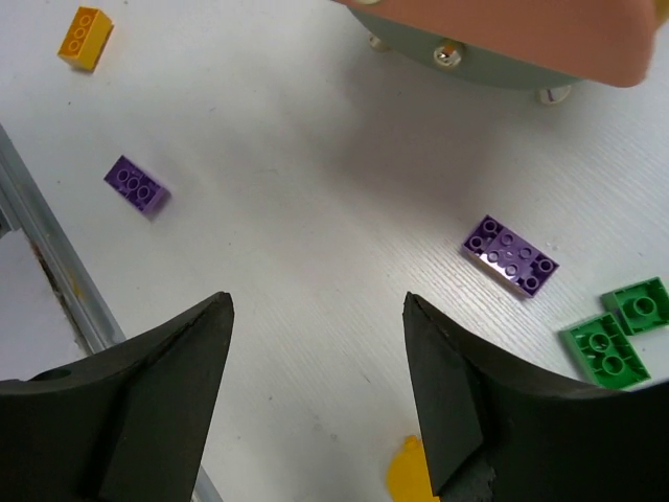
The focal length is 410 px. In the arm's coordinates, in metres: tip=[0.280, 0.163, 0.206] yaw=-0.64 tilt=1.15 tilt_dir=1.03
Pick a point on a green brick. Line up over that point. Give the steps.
Green brick: pixel (598, 342)
Spot straight below the gripper: (379, 335)
Gap right in the picture ~ 0.156 m
Gap up in the picture ~ -0.007 m
Picture right, in the arm's axes = (cos(yaw), sin(yaw)) = (cos(-0.64), sin(-0.64)) = (0.802, -0.597)
Picture up, in the arm's axes = (-sin(yaw), cos(yaw)) = (0.597, 0.802)
Move = gap right * picture right + gap up * picture up = 0.156 * (0.802, -0.597) + (-0.007) * (0.597, 0.802) = (0.121, -0.099) m
New position = tip + move = (0.280, 0.163) + (0.121, -0.099) = (0.401, 0.064) m
Length of the move = sqrt(0.121**2 + (-0.099)**2) = 0.156 m
Lined up before moving (within 0.02 m)? 0.156 >= 0.02, so no
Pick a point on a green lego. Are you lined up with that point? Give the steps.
Green lego: pixel (640, 305)
Spot straight below the gripper: (379, 335)
Gap right in the picture ~ 0.184 m
Gap up in the picture ~ 0.017 m
Picture right, in the arm's axes = (cos(yaw), sin(yaw)) = (cos(-0.64), sin(-0.64)) = (0.802, -0.597)
Picture up, in the arm's axes = (-sin(yaw), cos(yaw)) = (0.597, 0.802)
Move = gap right * picture right + gap up * picture up = 0.184 * (0.802, -0.597) + 0.017 * (0.597, 0.802) = (0.158, -0.096) m
New position = tip + move = (0.280, 0.163) + (0.158, -0.096) = (0.438, 0.067) m
Length of the move = sqrt(0.158**2 + (-0.096)**2) = 0.185 m
Lined up (within 0.02 m)? 0.185 >= 0.02, so no
